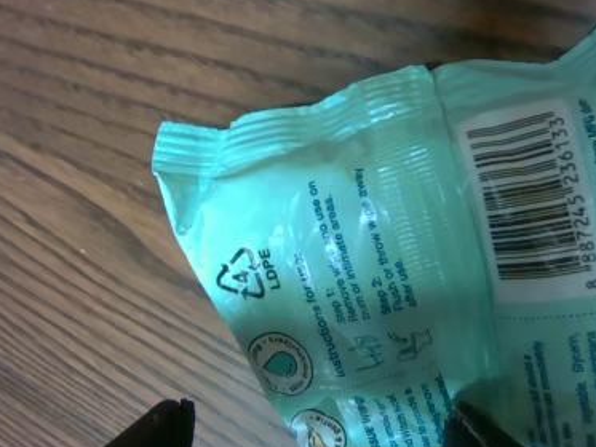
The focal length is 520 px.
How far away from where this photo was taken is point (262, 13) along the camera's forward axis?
0.11 meters

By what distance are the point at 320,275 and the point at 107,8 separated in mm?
81

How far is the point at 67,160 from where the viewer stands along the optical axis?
13.3cm

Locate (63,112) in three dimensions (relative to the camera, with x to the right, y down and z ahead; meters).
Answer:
(-0.058, -0.027, 0.130)

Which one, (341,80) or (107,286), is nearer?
(341,80)

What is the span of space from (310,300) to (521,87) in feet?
0.15

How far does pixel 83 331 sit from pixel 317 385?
3.30 inches

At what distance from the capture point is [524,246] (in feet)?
0.25

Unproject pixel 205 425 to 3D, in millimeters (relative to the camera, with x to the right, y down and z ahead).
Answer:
(-25, 54, 138)

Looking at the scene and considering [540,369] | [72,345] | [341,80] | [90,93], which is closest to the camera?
[540,369]

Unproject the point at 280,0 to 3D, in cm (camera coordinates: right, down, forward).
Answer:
(-0.3, -4.4, 10.4)

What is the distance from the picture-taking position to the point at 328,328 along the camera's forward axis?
0.09m

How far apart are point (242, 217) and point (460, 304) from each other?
39 millimetres

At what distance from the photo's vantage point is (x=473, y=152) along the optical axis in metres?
0.08

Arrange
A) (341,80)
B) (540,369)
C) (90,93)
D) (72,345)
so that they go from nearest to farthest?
(540,369), (341,80), (90,93), (72,345)

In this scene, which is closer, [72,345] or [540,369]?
[540,369]

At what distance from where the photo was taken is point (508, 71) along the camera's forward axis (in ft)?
0.27

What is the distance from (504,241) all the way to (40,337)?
0.13 meters

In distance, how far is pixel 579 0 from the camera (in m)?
0.09

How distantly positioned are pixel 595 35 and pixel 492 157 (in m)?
0.03

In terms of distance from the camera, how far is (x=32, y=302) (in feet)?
0.49

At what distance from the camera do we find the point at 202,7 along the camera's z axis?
0.363 feet

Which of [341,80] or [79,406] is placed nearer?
[341,80]
